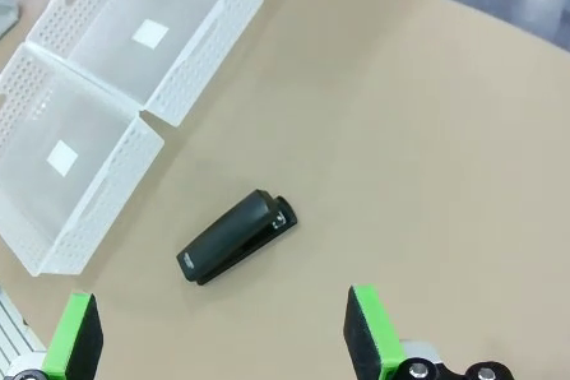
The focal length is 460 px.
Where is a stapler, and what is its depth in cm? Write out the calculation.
Pixel: (237, 236)
Endpoints: (181, 269), (284, 201)
Size in the image = √((284 − 181)² + (269 − 201)²) = 123 px
Physical size ≈ 11.9 cm
Distance = focal length × physical size / size in the image = 460 × 11.9 / 123 = 44.5 cm
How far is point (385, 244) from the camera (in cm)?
39.8
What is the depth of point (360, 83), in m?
0.459
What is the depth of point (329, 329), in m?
0.395
